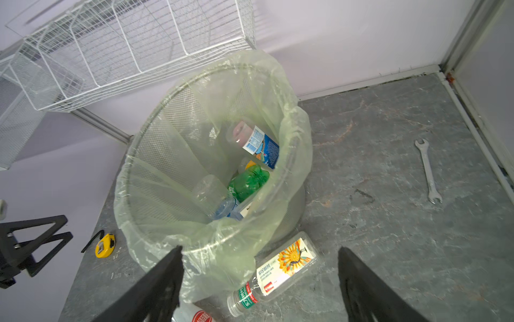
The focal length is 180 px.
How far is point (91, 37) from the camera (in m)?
0.45
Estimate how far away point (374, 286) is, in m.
0.07
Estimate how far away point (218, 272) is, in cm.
18.0
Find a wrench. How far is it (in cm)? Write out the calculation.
Location: (427, 170)
Edges: (421, 141), (436, 201)
Size in pixels = sqrt((436 - 421)^2 + (201 - 141)^2) = 62 px
Physical size: about 12.7 cm
Depth = focal length * physical size / size in pixels = 180 * 12.7 / 62 = 36.9 cm
